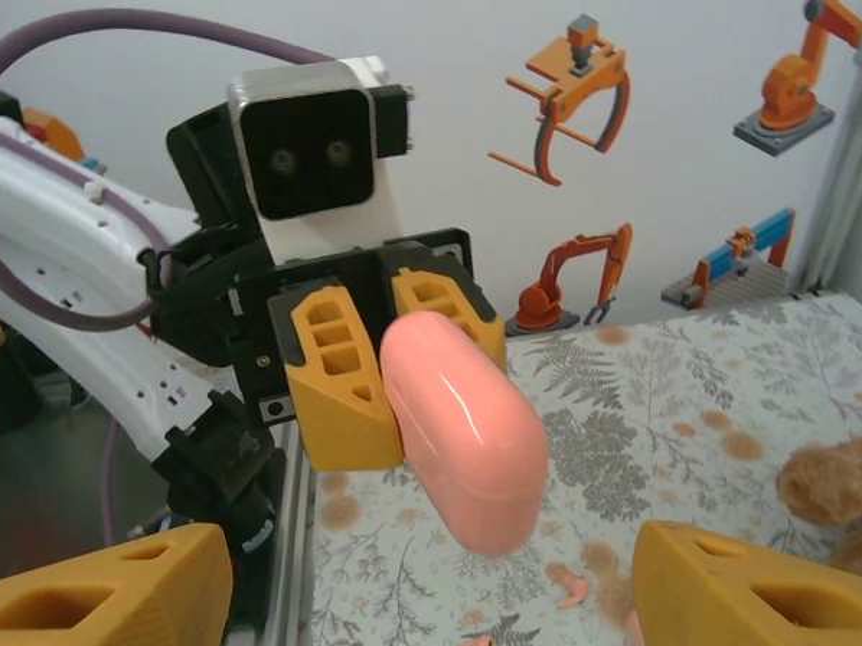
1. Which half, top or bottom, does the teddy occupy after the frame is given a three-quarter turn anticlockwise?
bottom
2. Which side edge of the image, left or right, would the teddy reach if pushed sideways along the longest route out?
left
